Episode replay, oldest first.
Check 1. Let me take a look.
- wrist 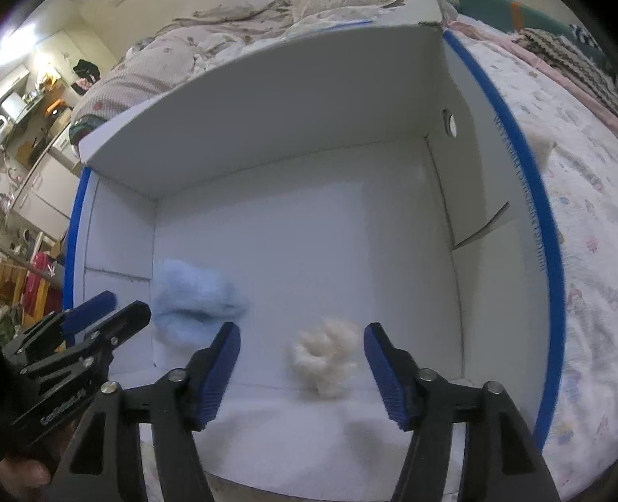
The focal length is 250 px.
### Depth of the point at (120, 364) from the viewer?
18.4 centimetres

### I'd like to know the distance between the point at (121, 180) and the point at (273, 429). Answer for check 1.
28.9 centimetres

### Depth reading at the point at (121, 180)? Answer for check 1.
21.4 centimetres

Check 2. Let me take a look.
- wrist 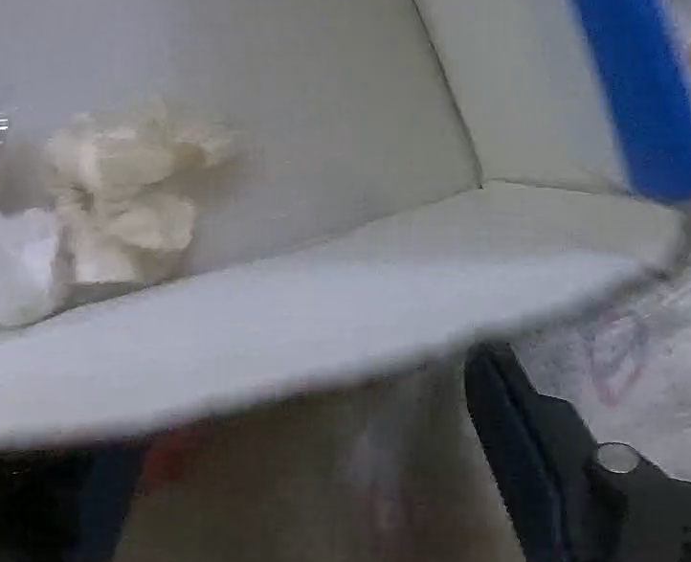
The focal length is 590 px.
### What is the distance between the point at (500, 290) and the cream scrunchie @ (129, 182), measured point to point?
10.2 centimetres

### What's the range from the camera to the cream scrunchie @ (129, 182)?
12.6 centimetres

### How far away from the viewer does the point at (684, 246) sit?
3.9 centimetres

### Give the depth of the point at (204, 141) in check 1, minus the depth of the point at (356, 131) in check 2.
3.6 centimetres

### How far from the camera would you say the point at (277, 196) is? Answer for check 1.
22.5 centimetres

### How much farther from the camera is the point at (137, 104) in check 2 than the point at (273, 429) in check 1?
4.2 centimetres

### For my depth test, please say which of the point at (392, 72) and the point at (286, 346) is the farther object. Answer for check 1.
the point at (286, 346)

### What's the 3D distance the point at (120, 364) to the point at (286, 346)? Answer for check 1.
18.8 centimetres

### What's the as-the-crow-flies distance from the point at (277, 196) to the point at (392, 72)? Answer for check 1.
14.8 centimetres

